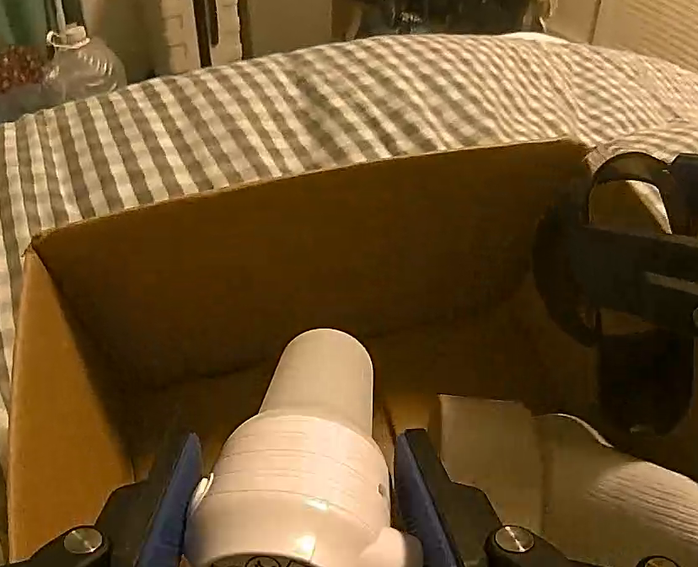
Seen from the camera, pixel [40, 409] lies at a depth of 12.3 cm.
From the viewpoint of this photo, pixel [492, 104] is 38.8 cm away.
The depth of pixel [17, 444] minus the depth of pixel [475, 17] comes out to -109.4 cm.
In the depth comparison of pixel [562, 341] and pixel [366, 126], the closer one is pixel [562, 341].
